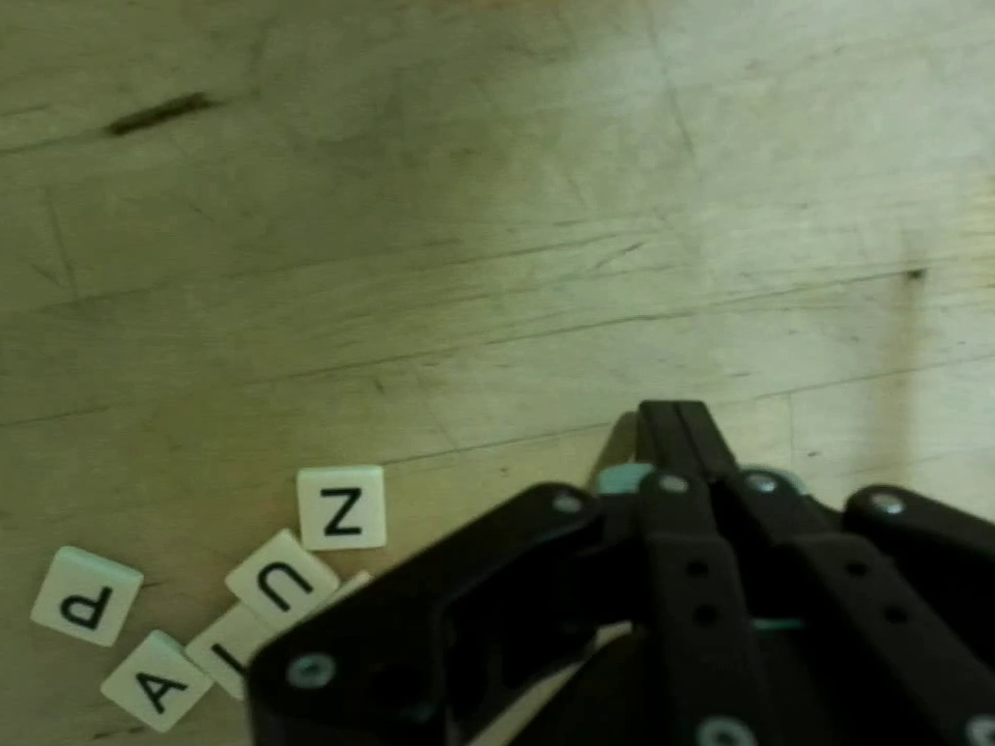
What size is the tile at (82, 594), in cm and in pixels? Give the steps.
True size ≈ 1.9 cm
Endpoints: (45, 580), (128, 612)
Size in the image = √((128 − 45)² + (612 − 580)²) = 89 px
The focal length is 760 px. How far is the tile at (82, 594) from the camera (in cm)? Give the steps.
Depth = focal length × true size / size in the image = 760 × 1.9 / 89 = 16.2 cm
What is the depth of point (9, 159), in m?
0.151
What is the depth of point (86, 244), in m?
0.156
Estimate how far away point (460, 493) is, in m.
0.176
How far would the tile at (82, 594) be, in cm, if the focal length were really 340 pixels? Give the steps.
Depth = focal length × true size / size in the image = 340 × 1.9 / 89 = 7.3 cm
